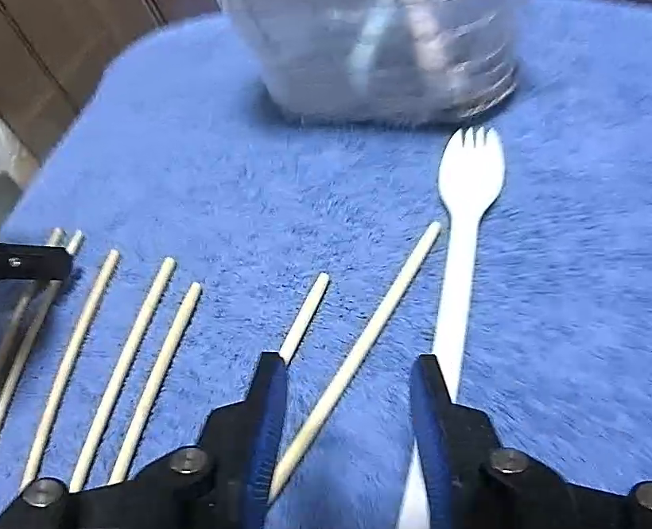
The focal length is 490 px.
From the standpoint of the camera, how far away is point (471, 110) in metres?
0.22

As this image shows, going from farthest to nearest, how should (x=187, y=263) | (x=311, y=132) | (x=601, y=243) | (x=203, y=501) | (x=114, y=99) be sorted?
(x=114, y=99) → (x=311, y=132) → (x=187, y=263) → (x=601, y=243) → (x=203, y=501)

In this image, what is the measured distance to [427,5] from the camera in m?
0.18

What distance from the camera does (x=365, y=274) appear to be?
8.00 inches

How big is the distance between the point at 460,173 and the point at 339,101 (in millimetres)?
76

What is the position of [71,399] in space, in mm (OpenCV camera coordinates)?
(-129, 69, 218)

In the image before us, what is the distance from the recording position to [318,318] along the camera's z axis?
20.0 centimetres

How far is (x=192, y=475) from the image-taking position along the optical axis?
74mm

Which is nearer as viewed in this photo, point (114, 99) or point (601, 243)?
point (601, 243)

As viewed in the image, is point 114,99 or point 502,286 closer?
point 502,286

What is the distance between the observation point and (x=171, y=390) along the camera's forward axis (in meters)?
0.20

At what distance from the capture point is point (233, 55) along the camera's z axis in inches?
13.17

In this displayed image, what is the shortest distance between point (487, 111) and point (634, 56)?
0.10m

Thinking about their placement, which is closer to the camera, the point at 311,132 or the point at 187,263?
the point at 187,263

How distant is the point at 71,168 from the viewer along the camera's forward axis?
33.0 cm

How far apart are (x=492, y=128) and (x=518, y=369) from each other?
0.12m

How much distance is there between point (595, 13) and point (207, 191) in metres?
0.26

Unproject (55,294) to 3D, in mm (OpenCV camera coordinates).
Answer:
(-162, 19, 261)

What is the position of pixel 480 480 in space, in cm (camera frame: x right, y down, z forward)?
(2.5, 3.6, 7.4)

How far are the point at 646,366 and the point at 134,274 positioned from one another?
0.24m

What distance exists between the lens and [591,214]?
0.18 meters

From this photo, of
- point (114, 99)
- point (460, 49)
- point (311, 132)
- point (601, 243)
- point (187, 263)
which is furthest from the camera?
point (114, 99)

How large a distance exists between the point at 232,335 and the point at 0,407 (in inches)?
6.09
